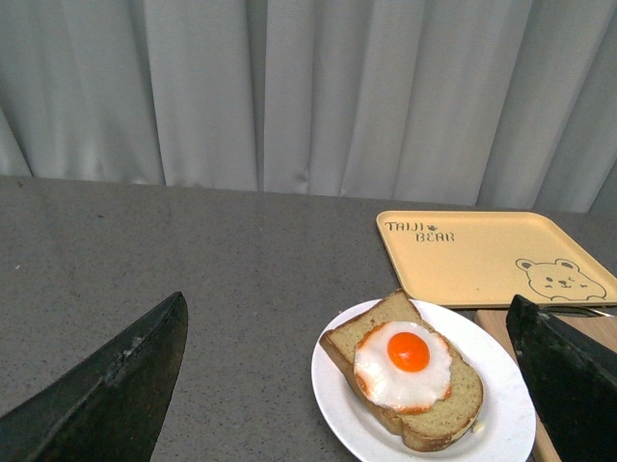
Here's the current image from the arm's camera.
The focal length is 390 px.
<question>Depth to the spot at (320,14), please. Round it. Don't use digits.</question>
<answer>Fifty-seven centimetres.</answer>
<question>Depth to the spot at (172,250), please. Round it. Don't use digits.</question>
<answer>Fifty-six centimetres.</answer>
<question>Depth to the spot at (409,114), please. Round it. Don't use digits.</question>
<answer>Sixty-four centimetres.</answer>
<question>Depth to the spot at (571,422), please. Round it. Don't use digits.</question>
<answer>Eight centimetres.</answer>
